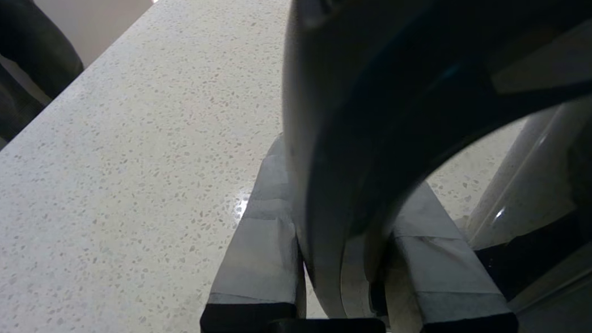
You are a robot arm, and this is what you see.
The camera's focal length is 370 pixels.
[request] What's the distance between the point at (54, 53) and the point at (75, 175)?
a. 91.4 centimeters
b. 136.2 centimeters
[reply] a. 91.4 centimeters
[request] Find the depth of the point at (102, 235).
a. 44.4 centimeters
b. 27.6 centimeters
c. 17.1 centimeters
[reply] b. 27.6 centimeters
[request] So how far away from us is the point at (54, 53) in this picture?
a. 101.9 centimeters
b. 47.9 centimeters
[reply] a. 101.9 centimeters
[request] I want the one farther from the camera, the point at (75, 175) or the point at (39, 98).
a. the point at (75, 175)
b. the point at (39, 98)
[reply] b. the point at (39, 98)
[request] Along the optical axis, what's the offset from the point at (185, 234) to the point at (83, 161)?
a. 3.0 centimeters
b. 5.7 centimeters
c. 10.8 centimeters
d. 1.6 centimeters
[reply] b. 5.7 centimeters
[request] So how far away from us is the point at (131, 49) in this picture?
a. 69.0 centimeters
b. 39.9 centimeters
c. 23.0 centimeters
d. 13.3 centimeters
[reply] b. 39.9 centimeters
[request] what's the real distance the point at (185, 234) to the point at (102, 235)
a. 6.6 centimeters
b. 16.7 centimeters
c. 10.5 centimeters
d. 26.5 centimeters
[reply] a. 6.6 centimeters
